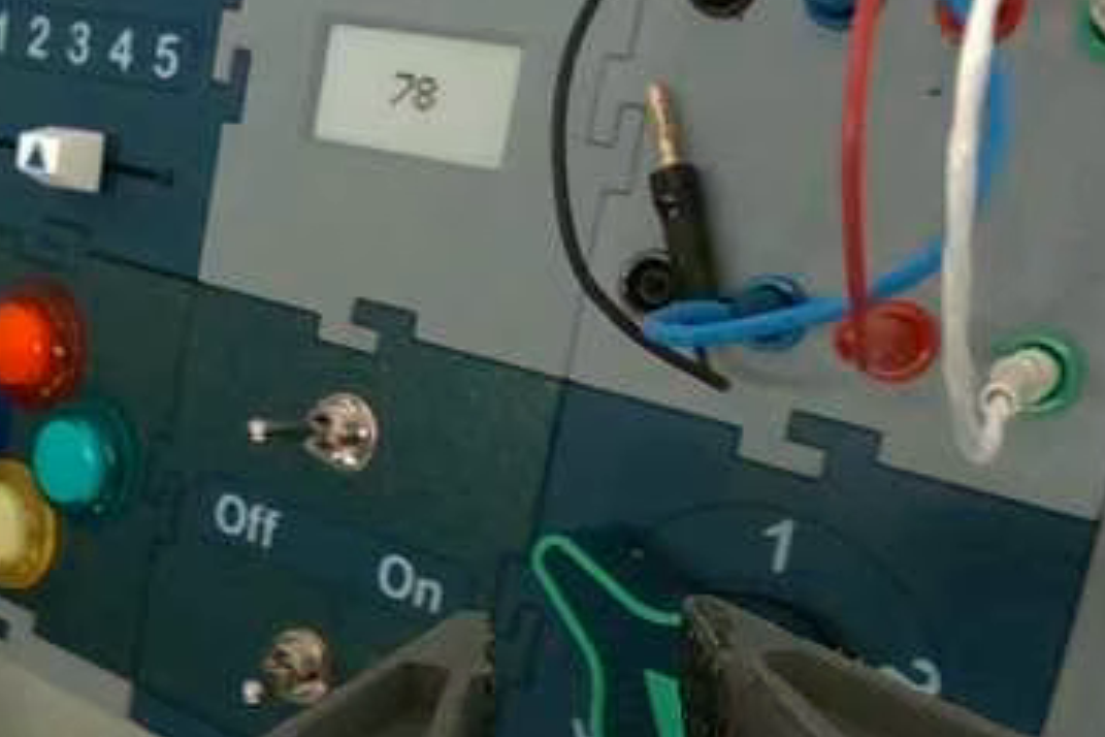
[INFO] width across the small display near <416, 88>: 1.0 in
